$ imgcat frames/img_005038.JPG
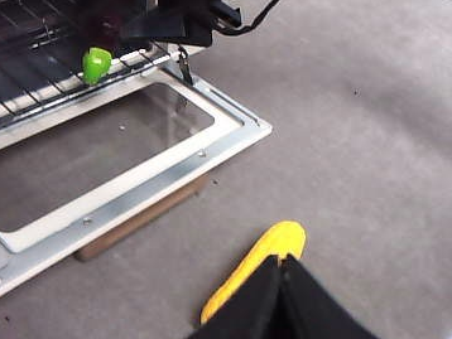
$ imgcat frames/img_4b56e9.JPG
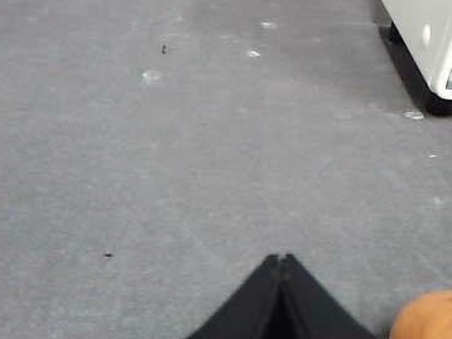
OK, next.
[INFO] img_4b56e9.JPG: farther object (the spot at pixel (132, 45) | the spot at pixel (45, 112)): the spot at pixel (132, 45)
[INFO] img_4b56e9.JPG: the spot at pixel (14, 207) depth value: 31.7 cm
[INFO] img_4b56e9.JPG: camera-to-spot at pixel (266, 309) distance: 10.1 cm
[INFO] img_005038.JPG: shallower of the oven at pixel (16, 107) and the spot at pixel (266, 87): the oven at pixel (16, 107)
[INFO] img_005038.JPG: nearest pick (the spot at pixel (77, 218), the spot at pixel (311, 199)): the spot at pixel (77, 218)
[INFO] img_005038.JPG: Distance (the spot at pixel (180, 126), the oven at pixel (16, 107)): 16.1 cm
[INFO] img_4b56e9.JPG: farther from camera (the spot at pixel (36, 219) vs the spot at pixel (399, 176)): the spot at pixel (399, 176)
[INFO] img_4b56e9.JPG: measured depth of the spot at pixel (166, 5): 57.8 cm
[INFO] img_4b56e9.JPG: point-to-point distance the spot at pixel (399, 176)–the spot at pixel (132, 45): 25.4 cm
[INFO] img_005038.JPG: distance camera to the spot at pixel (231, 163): 58.7 cm
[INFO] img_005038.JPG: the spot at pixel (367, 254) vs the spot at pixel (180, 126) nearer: the spot at pixel (367, 254)
